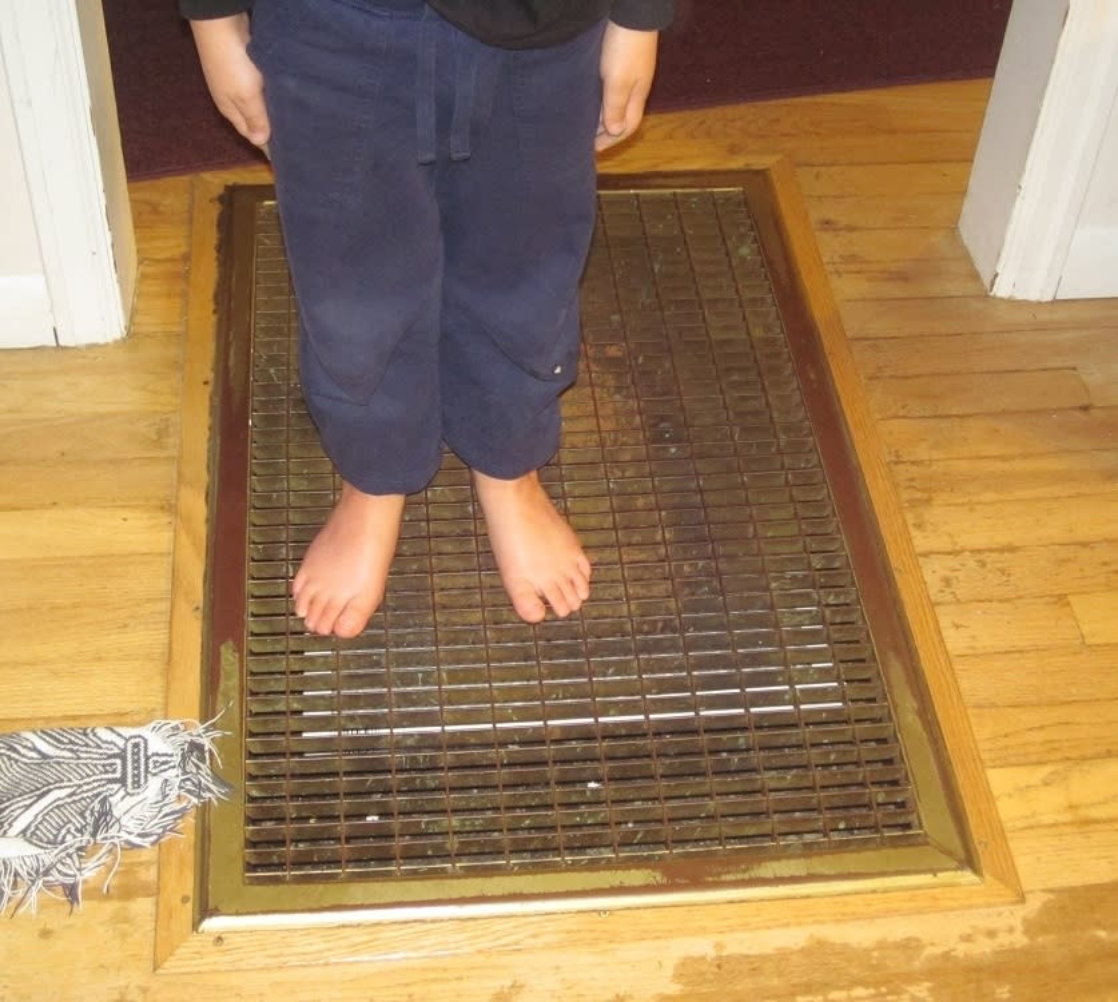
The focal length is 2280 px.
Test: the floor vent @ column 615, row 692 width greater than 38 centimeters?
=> Yep
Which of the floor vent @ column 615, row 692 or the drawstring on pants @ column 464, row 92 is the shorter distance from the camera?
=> The drawstring on pants
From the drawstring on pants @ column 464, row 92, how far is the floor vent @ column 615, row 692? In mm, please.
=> 604 millimeters
